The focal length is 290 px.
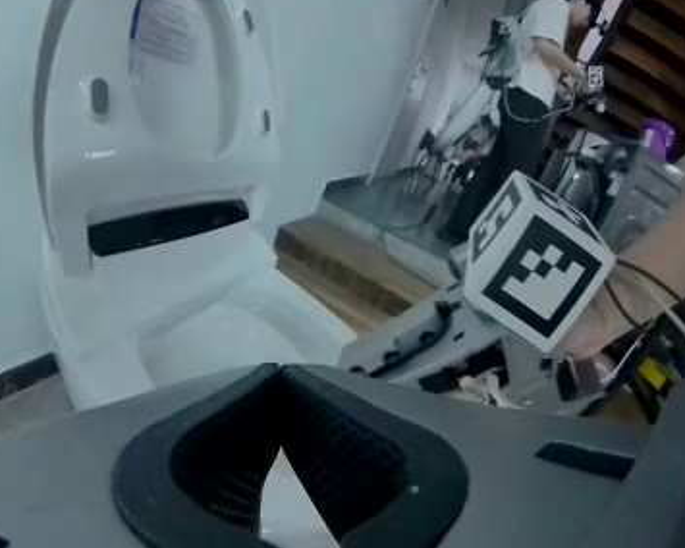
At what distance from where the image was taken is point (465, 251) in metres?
0.22

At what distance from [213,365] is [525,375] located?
20.58 inches

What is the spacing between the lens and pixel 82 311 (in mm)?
261

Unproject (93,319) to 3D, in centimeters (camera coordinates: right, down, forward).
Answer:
(-28.7, 6.7, 27.0)

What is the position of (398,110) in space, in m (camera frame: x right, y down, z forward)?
(0.482, -1.242, 2.088)

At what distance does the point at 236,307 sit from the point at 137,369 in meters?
0.28

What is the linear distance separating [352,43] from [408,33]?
84.9 cm

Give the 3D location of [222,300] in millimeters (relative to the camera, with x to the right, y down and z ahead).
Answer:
(-230, 56, 541)

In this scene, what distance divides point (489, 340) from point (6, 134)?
0.60 meters

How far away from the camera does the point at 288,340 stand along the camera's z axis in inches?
22.62

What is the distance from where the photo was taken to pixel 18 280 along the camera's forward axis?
0.33m

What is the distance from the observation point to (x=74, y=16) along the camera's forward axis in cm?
13.6

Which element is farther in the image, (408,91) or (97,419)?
(408,91)

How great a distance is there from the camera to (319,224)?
57.44 inches

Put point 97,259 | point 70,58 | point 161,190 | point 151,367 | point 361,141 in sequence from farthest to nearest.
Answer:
1. point 361,141
2. point 151,367
3. point 161,190
4. point 97,259
5. point 70,58

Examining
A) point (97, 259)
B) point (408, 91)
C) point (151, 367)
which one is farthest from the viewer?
point (408, 91)

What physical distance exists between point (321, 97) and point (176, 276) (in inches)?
36.98

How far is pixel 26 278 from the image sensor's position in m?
0.35

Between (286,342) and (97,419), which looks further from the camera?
(286,342)

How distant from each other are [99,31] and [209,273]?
371 mm

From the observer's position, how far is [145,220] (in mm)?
326

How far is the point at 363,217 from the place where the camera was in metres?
1.55

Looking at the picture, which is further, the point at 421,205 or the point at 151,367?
the point at 421,205
